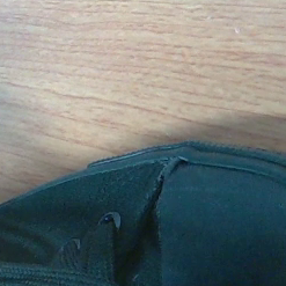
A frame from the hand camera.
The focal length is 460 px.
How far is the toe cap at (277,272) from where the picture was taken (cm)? approx. 10.3 cm
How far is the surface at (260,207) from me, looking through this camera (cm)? approx. 11.0 cm
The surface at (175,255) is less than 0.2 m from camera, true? yes
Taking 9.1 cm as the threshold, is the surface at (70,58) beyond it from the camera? yes
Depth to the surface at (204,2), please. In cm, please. approx. 17.2 cm
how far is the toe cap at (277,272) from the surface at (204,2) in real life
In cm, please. approx. 10.8 cm
